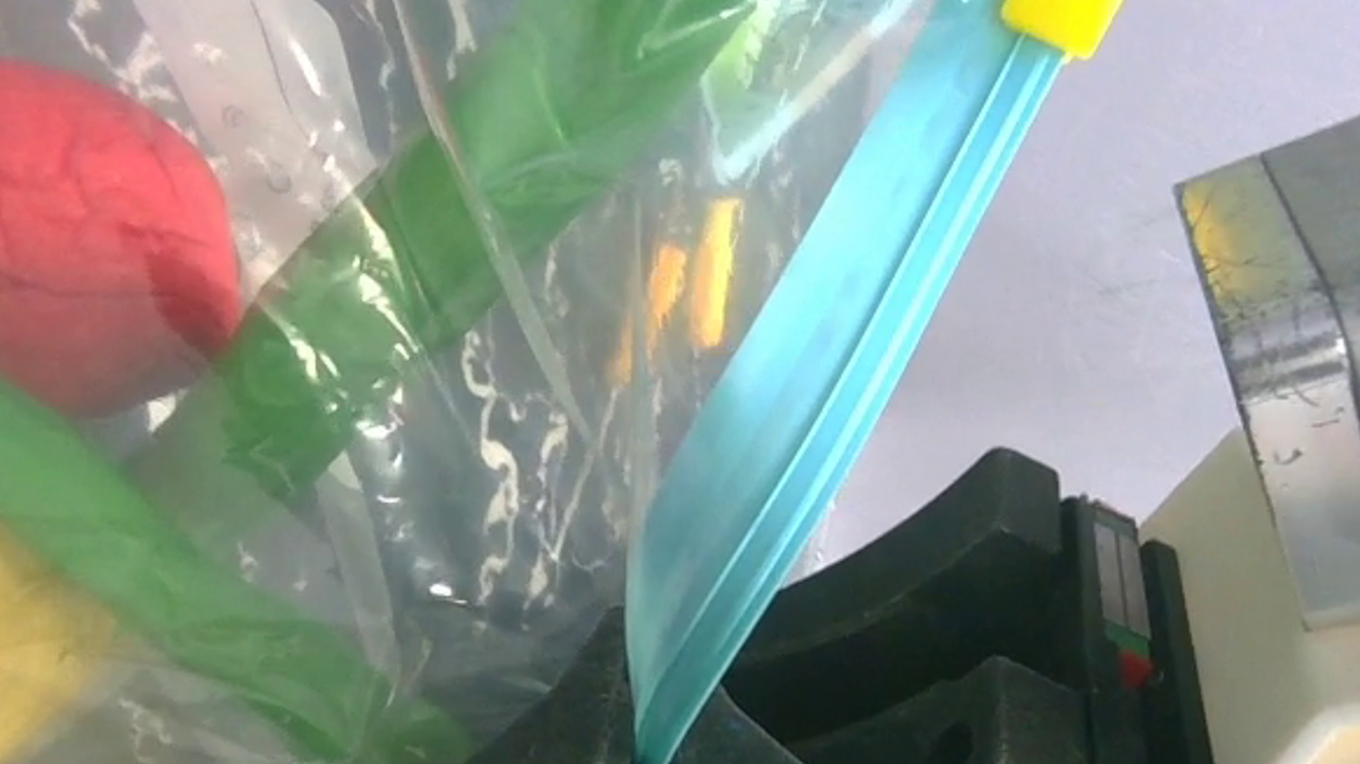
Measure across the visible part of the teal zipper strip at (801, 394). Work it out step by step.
True size: about 7.5 cm
Edges: (634, 683), (1011, 32)
Size in the image = sqrt((1011 - 634)^2 + (683 - 32)^2) = 752 px
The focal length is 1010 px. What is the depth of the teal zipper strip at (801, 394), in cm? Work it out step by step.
Depth = focal length * true size / size in the image = 1010 * 7.5 / 752 = 10.1 cm
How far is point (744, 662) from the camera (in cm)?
16.3
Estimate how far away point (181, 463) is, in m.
0.198
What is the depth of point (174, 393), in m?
0.211
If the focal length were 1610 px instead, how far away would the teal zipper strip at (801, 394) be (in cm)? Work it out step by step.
Depth = focal length * true size / size in the image = 1610 * 7.5 / 752 = 16.1 cm
